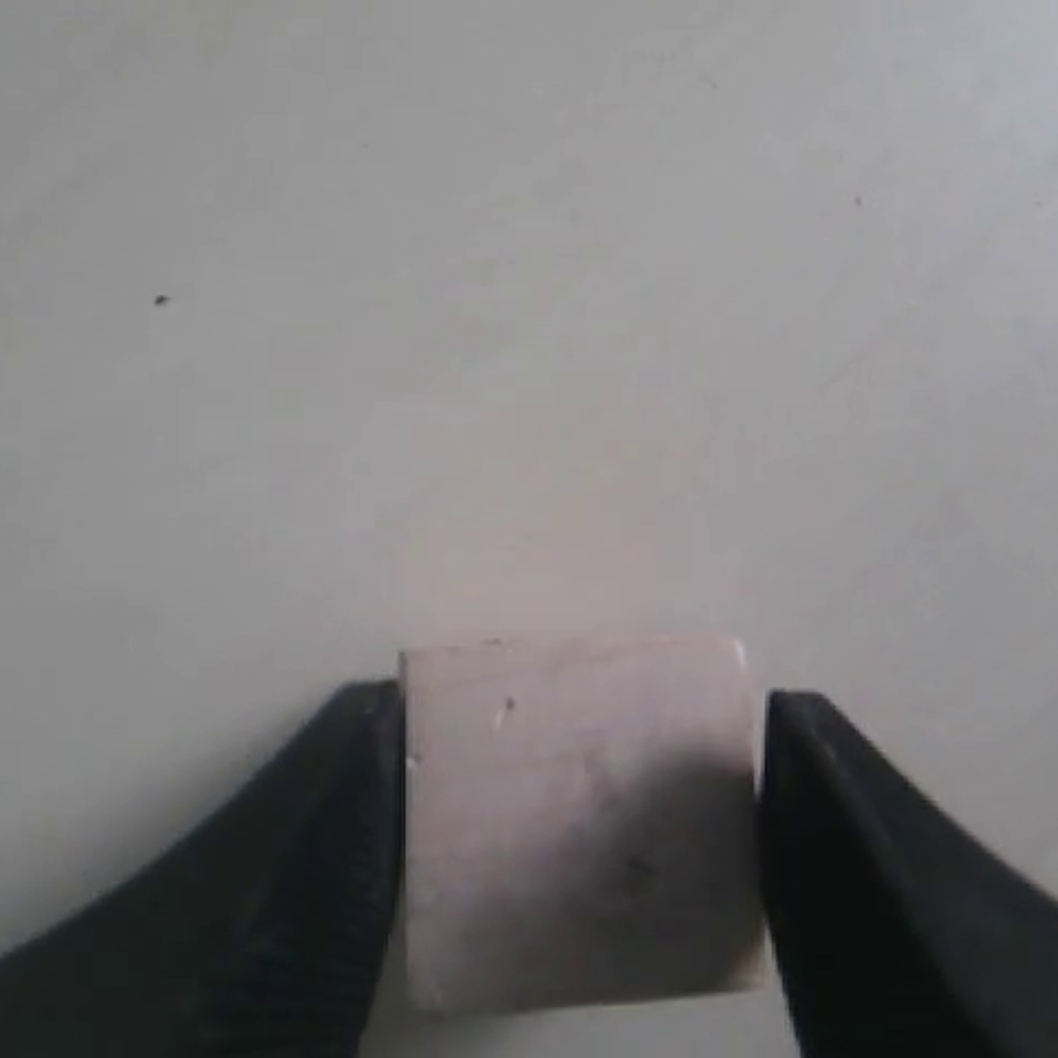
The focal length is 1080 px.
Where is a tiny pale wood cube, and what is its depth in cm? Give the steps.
Location: (633, 726)
Opposite edges: (578, 639), (585, 1001)
Size in the image = √((585 − 578)² + (1001 − 639)²) = 362 px
Real size ≈ 3.5 cm
Depth = focal length × real size ÷ size in the image = 1080 × 3.5 ÷ 362 = 10.4 cm
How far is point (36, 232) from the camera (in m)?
0.164
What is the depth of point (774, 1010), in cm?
6.3
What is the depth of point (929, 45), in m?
0.201
